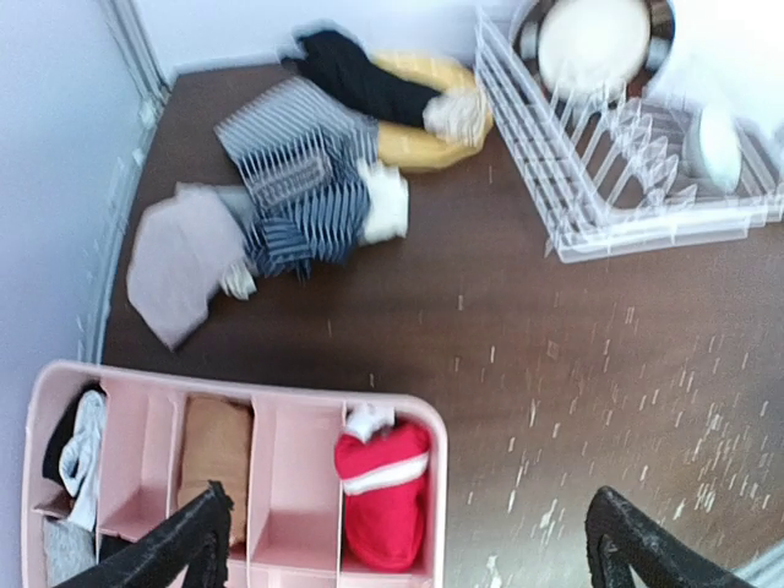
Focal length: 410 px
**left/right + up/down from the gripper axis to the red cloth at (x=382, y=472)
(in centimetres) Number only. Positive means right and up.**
[-1.5, -10.5]

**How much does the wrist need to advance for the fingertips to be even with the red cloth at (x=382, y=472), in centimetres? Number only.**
11.0

